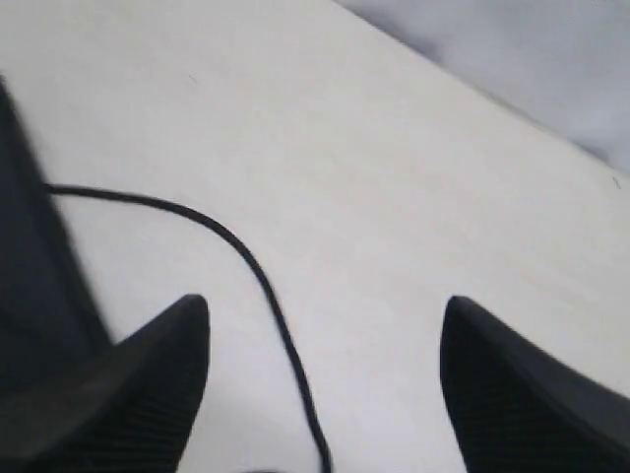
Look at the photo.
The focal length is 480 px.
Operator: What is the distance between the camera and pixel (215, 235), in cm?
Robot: 38.5 cm or so.
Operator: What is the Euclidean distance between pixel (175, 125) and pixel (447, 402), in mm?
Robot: Just about 343 mm.
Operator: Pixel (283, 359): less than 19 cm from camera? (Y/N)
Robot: N
